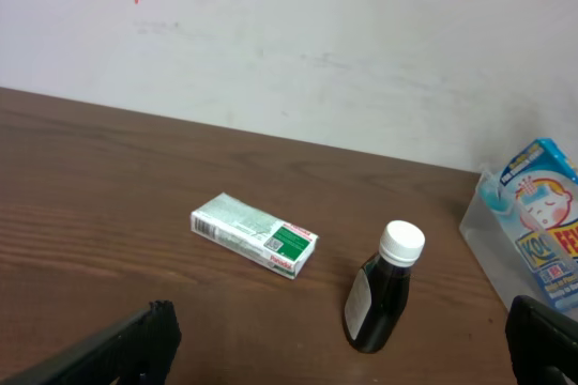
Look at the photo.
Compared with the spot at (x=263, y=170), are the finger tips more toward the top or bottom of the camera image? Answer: Bottom.
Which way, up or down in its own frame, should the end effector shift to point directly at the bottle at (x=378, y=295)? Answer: down
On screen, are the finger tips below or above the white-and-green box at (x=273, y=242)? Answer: Below.
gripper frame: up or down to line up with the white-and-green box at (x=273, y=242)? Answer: down
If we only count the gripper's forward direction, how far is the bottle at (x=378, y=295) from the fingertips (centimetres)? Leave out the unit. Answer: 13.0
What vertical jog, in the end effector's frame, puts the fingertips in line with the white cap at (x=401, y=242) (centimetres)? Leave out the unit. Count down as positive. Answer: +6.6
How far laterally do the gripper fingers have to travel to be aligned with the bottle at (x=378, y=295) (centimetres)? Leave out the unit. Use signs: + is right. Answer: +3.4
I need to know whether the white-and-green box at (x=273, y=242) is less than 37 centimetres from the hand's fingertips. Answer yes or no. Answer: Yes.
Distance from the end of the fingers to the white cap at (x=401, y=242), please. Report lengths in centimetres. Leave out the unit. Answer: 15.6
